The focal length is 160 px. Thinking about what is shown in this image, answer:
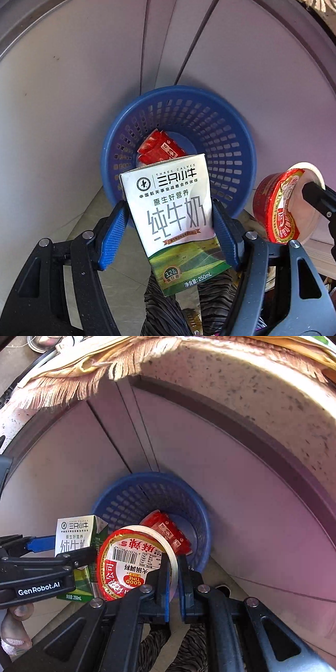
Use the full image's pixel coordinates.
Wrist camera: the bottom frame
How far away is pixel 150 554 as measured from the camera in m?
0.13

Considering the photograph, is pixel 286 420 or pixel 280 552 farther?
pixel 280 552

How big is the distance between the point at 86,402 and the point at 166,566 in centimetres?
24.0

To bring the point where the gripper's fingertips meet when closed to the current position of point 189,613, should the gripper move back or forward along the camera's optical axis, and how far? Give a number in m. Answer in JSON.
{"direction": "back", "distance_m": 0.066}

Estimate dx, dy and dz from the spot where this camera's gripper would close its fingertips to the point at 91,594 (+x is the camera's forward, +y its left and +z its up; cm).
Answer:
(0.7, 8.5, -4.8)

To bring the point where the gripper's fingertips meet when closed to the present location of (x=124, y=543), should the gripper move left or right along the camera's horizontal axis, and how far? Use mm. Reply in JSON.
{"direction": "left", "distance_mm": 42}

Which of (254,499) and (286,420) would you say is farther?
(254,499)

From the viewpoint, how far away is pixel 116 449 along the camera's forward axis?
0.30m

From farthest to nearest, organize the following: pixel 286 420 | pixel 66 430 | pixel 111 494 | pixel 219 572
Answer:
pixel 219 572 → pixel 111 494 → pixel 66 430 → pixel 286 420

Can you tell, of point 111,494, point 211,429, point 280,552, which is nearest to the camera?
point 211,429

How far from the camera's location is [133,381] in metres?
0.15

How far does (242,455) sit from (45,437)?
0.25 meters

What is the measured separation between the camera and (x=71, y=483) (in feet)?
0.88

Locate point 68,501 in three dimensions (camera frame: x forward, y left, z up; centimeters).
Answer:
(28.8, 21.0, 0.9)

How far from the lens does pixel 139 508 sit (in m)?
0.43

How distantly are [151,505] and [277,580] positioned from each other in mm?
366

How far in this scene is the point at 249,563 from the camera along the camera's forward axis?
27.3cm

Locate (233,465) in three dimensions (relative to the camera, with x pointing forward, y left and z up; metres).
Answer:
(0.133, -0.059, 0.035)

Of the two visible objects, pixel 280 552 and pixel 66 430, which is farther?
pixel 66 430

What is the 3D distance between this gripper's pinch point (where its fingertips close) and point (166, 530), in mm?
341

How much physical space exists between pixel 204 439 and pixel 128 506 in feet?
0.97

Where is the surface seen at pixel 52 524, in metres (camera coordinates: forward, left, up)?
(0.286, 0.260, -0.041)

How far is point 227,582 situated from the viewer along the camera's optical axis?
0.61 m

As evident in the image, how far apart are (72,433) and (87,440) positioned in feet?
0.11

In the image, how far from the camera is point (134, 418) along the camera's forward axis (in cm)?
24.5

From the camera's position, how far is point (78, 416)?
0.19 meters

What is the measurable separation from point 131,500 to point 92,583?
260mm
